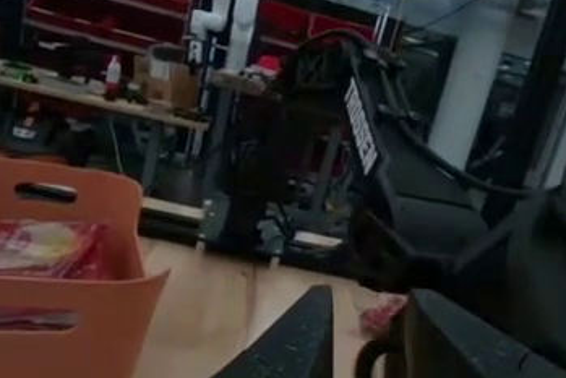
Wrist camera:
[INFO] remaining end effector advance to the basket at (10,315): 19.8 cm.
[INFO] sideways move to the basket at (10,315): Left by 21.5 cm.
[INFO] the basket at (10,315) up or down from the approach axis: Down.
